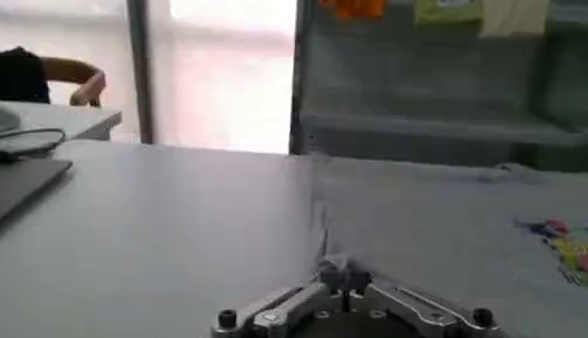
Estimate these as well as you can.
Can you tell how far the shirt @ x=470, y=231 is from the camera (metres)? 0.436
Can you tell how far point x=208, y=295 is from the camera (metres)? 0.317
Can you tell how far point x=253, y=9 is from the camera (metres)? 1.601
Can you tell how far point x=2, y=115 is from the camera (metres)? 0.677
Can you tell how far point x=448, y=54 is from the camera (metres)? 1.419
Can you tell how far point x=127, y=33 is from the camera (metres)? 1.716
